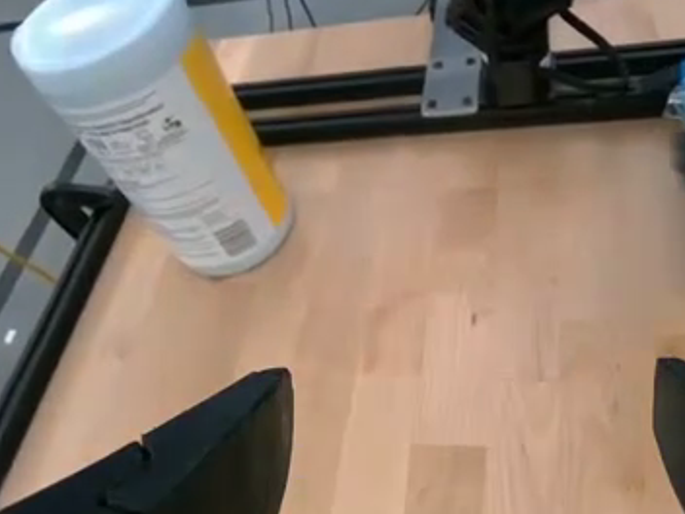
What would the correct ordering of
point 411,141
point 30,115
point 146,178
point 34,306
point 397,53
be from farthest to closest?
point 30,115, point 34,306, point 397,53, point 411,141, point 146,178

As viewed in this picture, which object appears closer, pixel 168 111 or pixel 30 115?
pixel 168 111

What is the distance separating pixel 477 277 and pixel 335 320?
11.0 centimetres

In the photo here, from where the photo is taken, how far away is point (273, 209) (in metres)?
0.505

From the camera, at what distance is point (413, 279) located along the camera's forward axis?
472 mm

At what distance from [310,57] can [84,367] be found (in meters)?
0.374

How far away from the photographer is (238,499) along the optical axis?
82 mm

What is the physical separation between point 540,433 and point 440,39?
383 mm

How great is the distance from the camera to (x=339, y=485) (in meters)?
0.396

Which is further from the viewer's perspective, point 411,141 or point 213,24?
point 213,24

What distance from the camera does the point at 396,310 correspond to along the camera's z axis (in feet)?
1.509

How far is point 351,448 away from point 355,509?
3.9cm

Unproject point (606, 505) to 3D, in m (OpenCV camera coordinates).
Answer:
(0.150, 0.141, 0.341)

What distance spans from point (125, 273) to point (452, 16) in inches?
13.71

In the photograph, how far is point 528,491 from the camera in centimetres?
35.8

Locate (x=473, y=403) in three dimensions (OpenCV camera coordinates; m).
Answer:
(0.086, 0.095, 0.400)

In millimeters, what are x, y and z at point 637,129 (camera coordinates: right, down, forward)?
(241, -104, 494)

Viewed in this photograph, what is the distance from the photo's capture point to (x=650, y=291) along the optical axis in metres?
0.409

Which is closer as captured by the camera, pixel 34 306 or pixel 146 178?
pixel 146 178

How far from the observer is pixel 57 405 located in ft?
1.639

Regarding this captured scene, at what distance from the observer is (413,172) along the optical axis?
21.11 inches

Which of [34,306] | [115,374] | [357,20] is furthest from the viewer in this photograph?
[357,20]

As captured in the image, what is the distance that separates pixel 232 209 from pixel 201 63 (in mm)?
109
